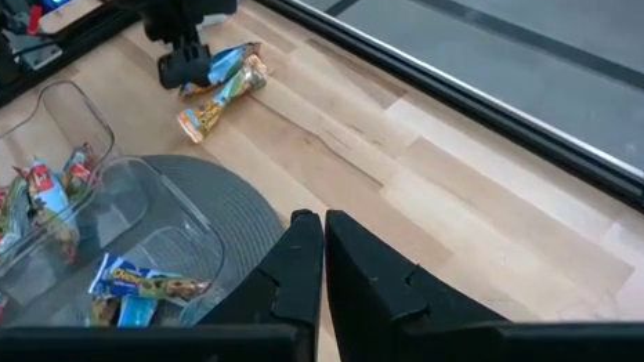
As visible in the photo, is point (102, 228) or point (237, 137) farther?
point (237, 137)

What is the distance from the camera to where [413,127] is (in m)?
0.507

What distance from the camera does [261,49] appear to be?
62.4 cm

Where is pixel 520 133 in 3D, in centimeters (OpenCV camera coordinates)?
(20.0, -4.9, 47.1)

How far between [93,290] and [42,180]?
15.8 centimetres

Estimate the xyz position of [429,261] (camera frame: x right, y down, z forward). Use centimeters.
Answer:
(9.5, 7.2, 41.9)

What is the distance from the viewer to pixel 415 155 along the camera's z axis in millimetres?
486

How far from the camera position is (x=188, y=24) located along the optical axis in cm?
47.5

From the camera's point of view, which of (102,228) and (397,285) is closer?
(397,285)

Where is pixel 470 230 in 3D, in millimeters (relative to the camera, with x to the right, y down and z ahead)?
(136, 45, 431)

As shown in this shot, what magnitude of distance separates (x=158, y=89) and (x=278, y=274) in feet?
1.965

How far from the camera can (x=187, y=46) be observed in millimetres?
467

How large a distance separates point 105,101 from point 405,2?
1.677 meters

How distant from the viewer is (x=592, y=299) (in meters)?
0.382

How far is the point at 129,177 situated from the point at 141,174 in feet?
0.050

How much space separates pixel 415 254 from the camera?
1.391 feet

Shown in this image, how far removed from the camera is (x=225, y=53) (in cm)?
57.5

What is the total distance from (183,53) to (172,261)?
217 mm

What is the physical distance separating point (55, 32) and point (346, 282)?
799mm

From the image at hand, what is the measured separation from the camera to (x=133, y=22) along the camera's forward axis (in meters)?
0.714

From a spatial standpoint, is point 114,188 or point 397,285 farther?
point 114,188

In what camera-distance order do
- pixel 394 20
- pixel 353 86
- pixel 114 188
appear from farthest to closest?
pixel 394 20, pixel 353 86, pixel 114 188

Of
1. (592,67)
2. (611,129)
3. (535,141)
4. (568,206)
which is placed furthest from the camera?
(592,67)
